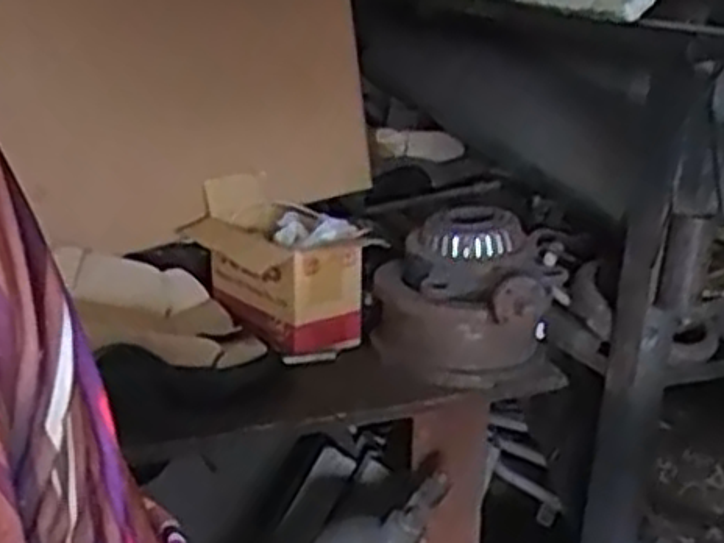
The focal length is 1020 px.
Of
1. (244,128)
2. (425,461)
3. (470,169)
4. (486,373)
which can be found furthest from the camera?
(470,169)

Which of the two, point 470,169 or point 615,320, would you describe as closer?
point 615,320

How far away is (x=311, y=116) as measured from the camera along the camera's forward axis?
1.472m

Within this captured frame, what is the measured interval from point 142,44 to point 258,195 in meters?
0.294

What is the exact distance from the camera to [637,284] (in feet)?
3.877

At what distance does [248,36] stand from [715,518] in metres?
0.947

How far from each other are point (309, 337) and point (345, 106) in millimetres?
381

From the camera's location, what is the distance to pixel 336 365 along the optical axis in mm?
1267

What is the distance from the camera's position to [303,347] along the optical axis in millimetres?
1255

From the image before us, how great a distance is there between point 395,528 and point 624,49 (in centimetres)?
64.4

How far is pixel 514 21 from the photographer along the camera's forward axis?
1.352m

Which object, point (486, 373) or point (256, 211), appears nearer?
point (486, 373)

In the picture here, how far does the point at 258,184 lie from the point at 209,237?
0.431ft

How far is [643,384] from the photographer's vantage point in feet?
3.987

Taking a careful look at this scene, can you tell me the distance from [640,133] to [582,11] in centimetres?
18.4

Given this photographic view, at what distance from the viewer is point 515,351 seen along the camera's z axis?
1.161m

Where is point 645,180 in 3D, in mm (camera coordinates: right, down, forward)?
(370, -119, 1336)

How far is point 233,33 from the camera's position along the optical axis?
1.456 m

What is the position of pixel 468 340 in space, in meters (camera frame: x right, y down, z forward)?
(0.125, 0.081, 1.195)

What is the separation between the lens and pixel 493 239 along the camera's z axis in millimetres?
1224

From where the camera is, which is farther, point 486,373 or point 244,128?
point 244,128

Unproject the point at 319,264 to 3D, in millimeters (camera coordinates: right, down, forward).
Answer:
(-52, -9, 1233)

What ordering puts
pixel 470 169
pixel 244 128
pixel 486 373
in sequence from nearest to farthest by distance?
pixel 486 373, pixel 244 128, pixel 470 169
